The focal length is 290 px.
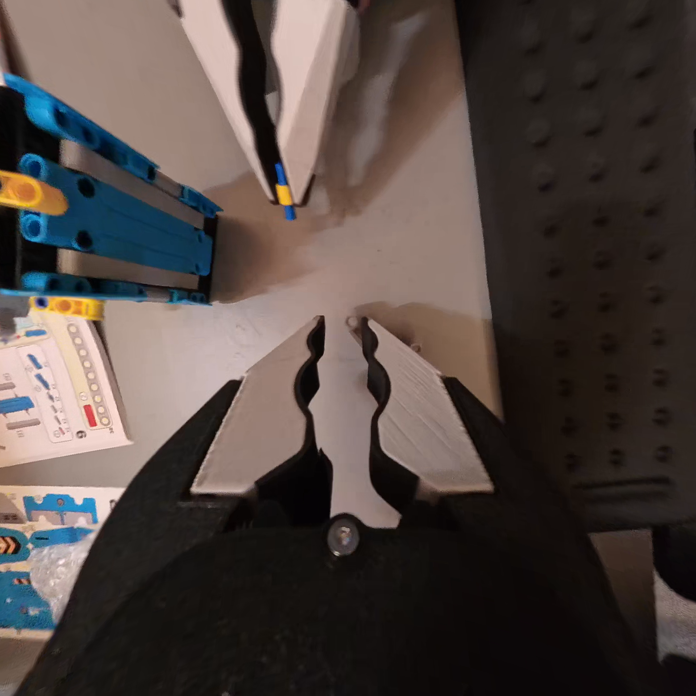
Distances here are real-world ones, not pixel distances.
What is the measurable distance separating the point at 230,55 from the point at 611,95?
0.569ft

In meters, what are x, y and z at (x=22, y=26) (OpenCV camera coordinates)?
(-0.197, -0.194, 0.176)

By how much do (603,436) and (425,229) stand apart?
0.500ft

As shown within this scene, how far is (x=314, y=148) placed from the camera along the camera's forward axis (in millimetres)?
117

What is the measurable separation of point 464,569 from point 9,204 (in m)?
0.134

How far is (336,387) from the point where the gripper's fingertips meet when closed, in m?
0.055

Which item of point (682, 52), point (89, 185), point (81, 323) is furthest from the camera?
point (81, 323)

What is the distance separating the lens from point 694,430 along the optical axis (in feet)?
0.511

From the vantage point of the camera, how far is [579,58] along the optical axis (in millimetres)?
140

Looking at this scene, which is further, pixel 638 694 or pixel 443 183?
pixel 443 183

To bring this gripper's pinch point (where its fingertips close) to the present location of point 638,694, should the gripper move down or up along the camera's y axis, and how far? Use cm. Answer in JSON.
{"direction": "down", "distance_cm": 6.1}

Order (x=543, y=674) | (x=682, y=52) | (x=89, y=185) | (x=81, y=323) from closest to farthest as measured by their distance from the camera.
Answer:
(x=543, y=674) < (x=89, y=185) < (x=682, y=52) < (x=81, y=323)

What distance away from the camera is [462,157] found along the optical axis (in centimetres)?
16.7

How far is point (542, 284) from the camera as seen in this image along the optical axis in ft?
0.504

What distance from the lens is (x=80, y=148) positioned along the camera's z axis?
9.0 cm

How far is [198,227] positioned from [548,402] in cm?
21.1

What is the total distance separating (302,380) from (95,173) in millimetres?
95

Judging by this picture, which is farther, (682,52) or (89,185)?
(682,52)

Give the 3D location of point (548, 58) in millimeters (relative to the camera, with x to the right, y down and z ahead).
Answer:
(97, -140, 141)

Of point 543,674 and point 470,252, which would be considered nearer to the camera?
point 543,674

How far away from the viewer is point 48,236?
0.085m

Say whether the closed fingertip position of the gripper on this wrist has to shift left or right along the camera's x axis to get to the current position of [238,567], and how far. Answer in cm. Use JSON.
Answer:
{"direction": "left", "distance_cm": 1.8}

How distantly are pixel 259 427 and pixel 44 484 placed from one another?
256mm

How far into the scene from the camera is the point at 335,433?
0.636 ft

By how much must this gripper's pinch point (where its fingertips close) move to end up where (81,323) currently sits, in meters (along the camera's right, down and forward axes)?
(-0.174, -0.002, 0.038)

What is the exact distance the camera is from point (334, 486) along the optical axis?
19.9 cm

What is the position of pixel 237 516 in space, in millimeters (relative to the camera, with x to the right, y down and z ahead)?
(-22, 34, 60)
